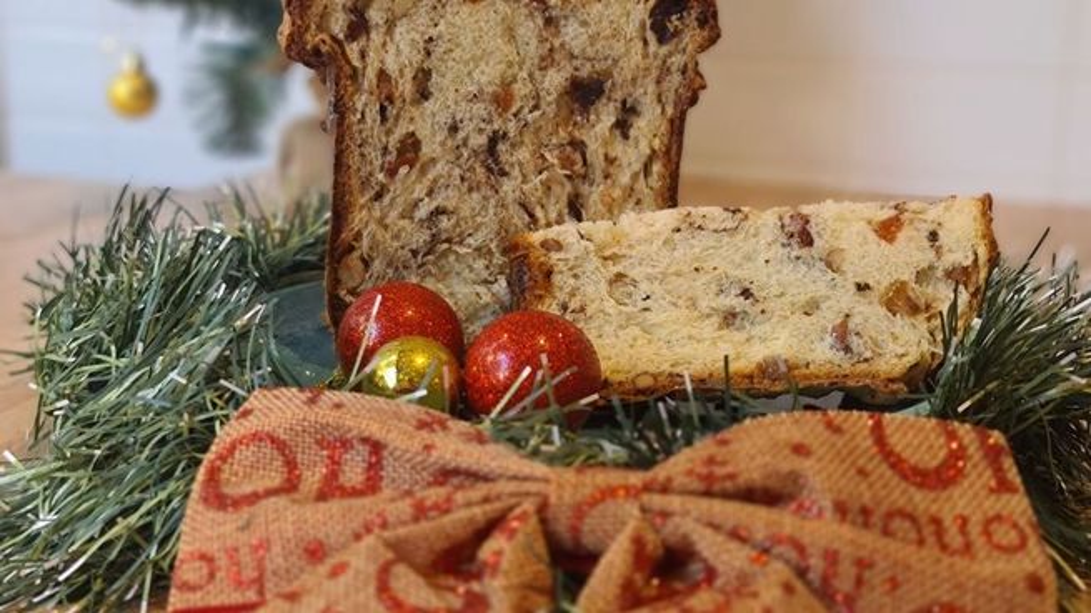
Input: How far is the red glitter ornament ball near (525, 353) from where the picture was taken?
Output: About 25.4 inches
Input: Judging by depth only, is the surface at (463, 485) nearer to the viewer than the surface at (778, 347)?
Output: Yes
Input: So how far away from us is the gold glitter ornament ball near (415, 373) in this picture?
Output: About 25.5 inches
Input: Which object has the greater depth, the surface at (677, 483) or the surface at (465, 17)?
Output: The surface at (465, 17)
